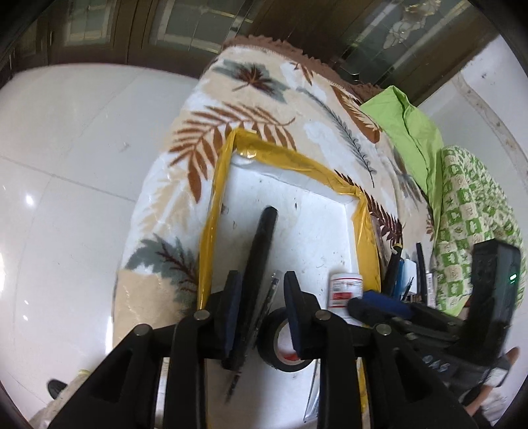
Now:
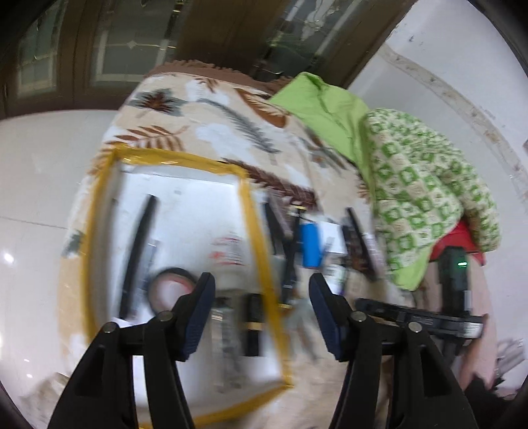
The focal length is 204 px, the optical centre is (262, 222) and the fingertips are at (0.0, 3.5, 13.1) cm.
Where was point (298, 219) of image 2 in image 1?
[396, 257]
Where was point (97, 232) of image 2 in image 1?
[213, 255]
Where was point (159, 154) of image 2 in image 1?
[288, 156]
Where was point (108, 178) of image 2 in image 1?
[225, 175]
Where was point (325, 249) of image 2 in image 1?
[407, 289]
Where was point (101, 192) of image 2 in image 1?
[220, 199]
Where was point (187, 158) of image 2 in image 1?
[317, 168]
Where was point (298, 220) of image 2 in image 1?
[396, 258]
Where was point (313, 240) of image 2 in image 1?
[402, 279]
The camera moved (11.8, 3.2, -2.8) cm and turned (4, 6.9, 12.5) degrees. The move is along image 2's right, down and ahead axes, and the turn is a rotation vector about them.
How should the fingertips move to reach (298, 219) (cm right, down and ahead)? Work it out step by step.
In image 1: (396, 257)
Lens distortion: too large to triangulate
Estimated depth ≈ 28.7 cm
Right of the camera = (x - centre x) × depth / focal length = (298 - 262) × 28.7 / 204 = 5.1 cm
Down from the camera = (y - centre y) × depth / focal length = (219 - 222) × 28.7 / 204 = -0.4 cm
Offset = (right, down, depth) - fingertips = (5.1, -0.4, 28.7) - (0.0, 3.5, 13.1) = (5.1, -3.9, 15.6) cm
Would the fingertips close on that exact spot? no
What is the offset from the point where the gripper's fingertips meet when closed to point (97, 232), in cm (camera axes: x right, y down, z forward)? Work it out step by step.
In image 1: (213, 255)
Lens distortion: too large to triangulate
Estimated depth ≈ 15.1 cm
Right of the camera ≈ -16.2 cm
Down from the camera ≈ 1.0 cm
Offset = (right, down, depth) - fingertips = (-16.2, 1.0, 15.1) - (0.0, 3.5, 13.1) = (-16.2, -2.5, 2.0) cm
Would the fingertips close on that exact spot? no
